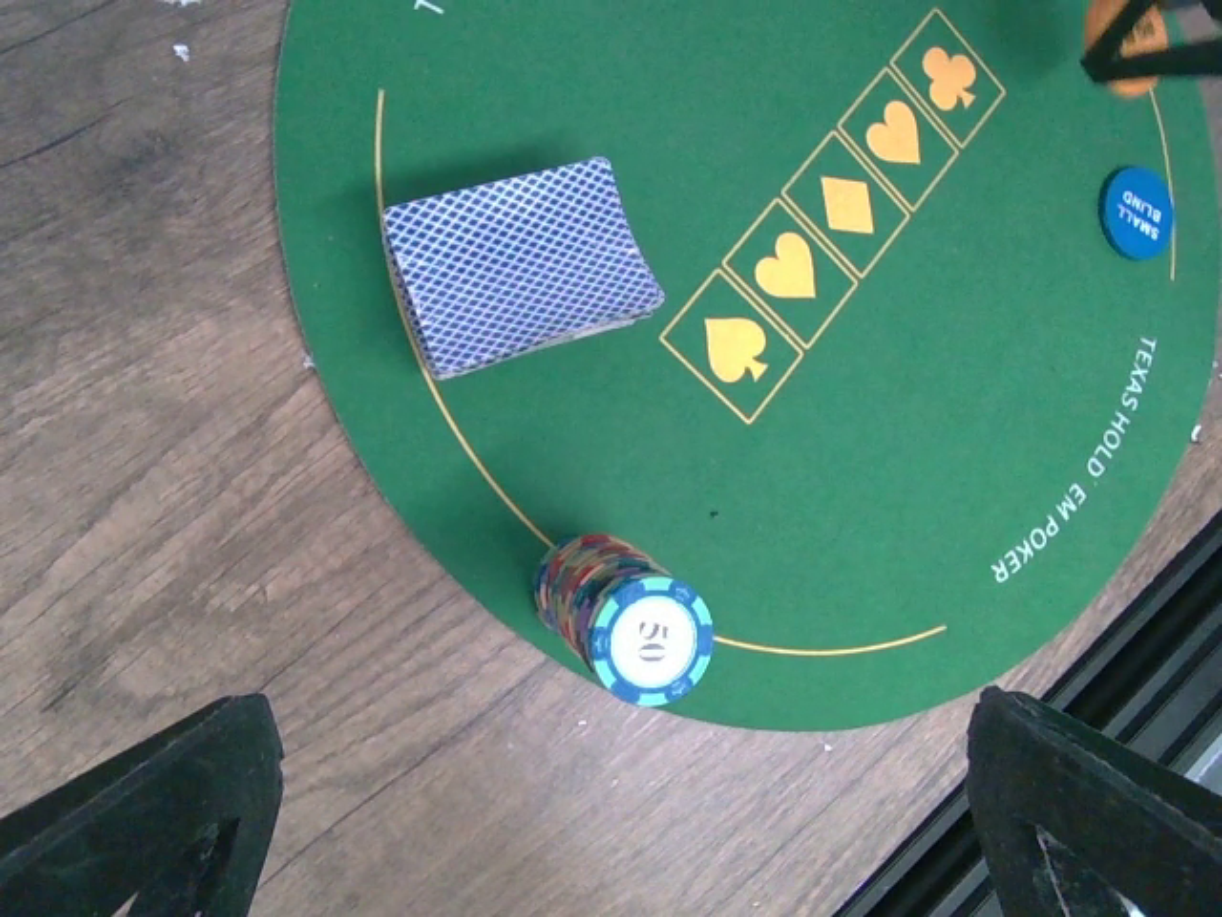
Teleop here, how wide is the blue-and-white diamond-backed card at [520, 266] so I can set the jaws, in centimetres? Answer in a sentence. A gripper closing on the blue-and-white diamond-backed card at [520, 266] needs an opening of about 6.1 cm.
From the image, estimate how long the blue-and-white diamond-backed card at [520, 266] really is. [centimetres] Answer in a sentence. The maximum extent of the blue-and-white diamond-backed card at [520, 266] is roughly 8.7 cm.
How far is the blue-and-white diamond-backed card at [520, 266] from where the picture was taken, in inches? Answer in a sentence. The blue-and-white diamond-backed card at [520, 266] lies at roughly 10.6 in from the camera.
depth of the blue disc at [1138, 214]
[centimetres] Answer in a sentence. Along the camera's viewing axis, the blue disc at [1138, 214] is 39.6 cm out.
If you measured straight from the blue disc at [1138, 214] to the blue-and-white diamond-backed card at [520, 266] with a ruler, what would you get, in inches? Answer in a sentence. Between the blue disc at [1138, 214] and the blue-and-white diamond-backed card at [520, 266], the distance is 13.6 in.
